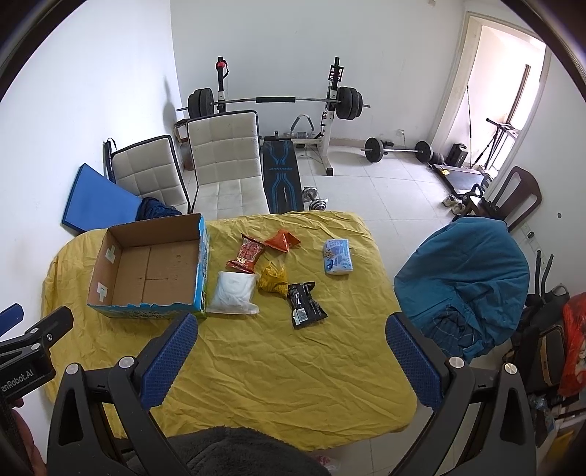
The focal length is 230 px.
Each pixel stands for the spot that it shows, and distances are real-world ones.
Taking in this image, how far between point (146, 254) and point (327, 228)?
567mm

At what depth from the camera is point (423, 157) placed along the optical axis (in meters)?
2.34

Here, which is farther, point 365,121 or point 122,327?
point 365,121

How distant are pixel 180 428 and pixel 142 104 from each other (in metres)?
1.74

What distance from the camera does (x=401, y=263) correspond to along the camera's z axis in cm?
150.3

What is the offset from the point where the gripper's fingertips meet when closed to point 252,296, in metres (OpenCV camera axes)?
(-0.091, 0.079, 0.399)

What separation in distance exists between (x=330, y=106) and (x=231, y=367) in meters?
2.04

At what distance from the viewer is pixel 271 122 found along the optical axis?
6.640 ft

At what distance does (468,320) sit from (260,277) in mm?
860

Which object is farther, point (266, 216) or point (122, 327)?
point (266, 216)

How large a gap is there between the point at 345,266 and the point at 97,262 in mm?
688

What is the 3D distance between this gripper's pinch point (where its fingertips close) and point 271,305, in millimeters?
429

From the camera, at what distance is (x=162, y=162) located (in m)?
0.95

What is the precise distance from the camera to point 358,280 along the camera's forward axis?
0.58 meters

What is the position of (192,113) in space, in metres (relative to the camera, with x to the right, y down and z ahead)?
(-0.781, -1.090, 1.461)

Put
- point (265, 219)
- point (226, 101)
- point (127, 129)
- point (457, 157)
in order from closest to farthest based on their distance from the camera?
point (265, 219), point (127, 129), point (226, 101), point (457, 157)

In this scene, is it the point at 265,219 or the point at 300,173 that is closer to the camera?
the point at 265,219

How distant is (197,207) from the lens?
1.14m

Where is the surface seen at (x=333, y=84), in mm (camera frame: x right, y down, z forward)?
(372, -1409, 1544)

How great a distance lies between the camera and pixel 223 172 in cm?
123.1

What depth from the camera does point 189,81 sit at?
1.56 metres

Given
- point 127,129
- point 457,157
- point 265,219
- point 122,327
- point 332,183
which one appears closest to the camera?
point 122,327

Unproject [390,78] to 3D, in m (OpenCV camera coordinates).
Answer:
(1.027, -1.737, 1.653)

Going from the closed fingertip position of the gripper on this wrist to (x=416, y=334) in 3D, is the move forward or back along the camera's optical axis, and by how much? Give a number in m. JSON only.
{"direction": "back", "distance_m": 0.039}

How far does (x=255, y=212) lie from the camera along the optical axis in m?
1.13

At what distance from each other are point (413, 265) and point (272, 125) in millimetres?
1915

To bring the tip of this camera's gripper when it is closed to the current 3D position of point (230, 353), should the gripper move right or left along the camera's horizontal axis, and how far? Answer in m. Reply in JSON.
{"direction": "left", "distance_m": 0.137}
